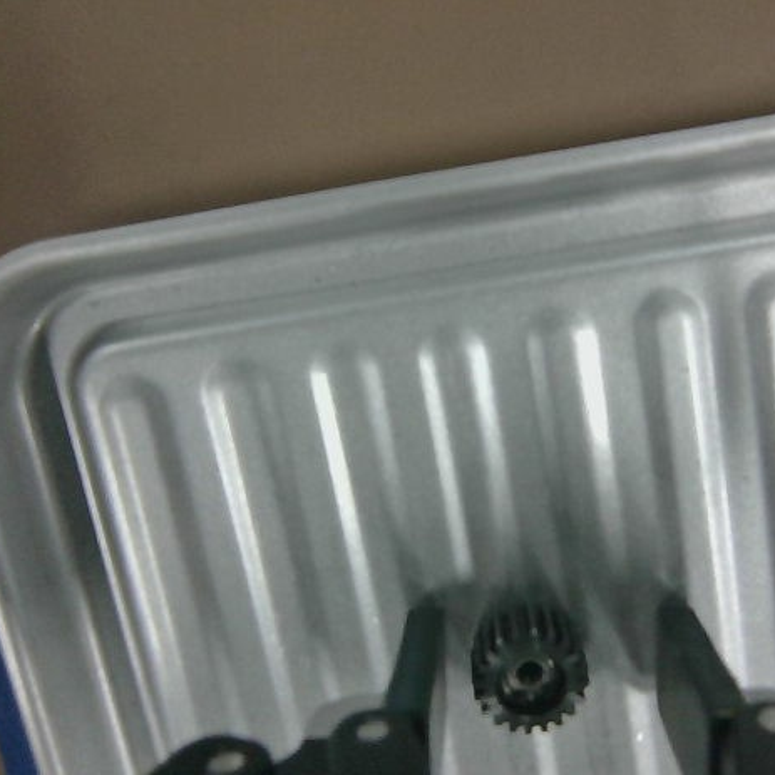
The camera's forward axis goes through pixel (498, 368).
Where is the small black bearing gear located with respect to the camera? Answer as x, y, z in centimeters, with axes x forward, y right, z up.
(14.3, 0.5, -5.4)
